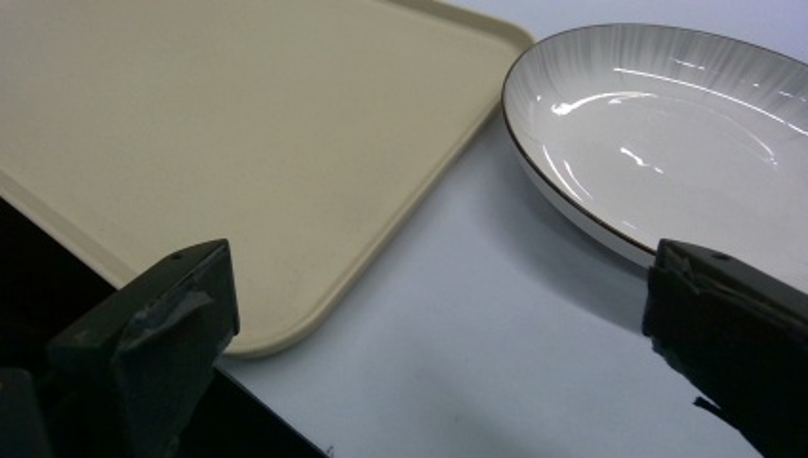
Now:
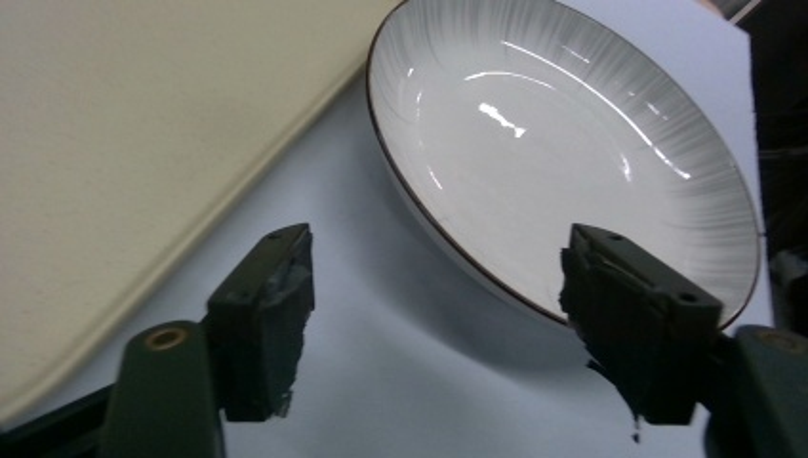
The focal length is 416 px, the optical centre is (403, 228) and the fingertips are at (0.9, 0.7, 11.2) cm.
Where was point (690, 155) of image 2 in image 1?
out of view
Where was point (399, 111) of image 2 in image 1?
[532, 136]
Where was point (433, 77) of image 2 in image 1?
[557, 107]
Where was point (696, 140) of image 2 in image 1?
out of view
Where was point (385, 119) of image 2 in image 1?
[524, 140]
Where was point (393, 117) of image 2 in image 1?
[529, 140]
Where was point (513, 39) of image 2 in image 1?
[627, 65]
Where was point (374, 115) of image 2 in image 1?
[515, 137]
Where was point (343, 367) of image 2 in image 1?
[507, 331]
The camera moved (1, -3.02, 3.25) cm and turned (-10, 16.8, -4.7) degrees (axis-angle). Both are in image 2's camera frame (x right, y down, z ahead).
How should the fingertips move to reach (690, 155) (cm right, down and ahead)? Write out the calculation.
Match in image 1: out of view, so can't triangulate
Estimated depth ≈ 21.0 cm
Right of the camera ≈ 14.7 cm
Down from the camera ≈ -3.7 cm
Offset = (right, down, depth) - fingertips = (14.7, -3.7, 21.0) - (0.9, 0.7, 11.2) = (13.8, -4.4, 9.8) cm
Is that point where the fingertips would close? no
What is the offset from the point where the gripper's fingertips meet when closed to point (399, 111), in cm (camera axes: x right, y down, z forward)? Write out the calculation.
Match in image 1: (532, 136)
Lens distortion: small
Without the rotation = (532, 136) rotated by (10, -16.8, 4.7) degrees = (419, 68)
Parallax in y = 68 - 111 = -43 px
Pixels from centre = 68 - 228 = -160 px
Depth = (focal length × move down - pixels from centre × move ahead) / parallax = (416 × (-3.02) - (-160) × 3.25) / (-43) = (-1256.32 - (-520)) / (-43) = -736.32 / (-43) = 17.1 cm
Right of the camera = (x - centre x) × depth / focal length = (399 - 403) × 17.1 / 416 = -0.2 cm
Down from the camera = (y - centre y) × depth / focal length = (111 - 228) × 17.1 / 416 = -4.8 cm
Offset = (right, down, depth) - fingertips = (-0.2, -4.8, 17.1) - (0.9, 0.7, 11.2) = (-1.1, -5.5, 5.9) cm
Is that point where the fingertips would close? no
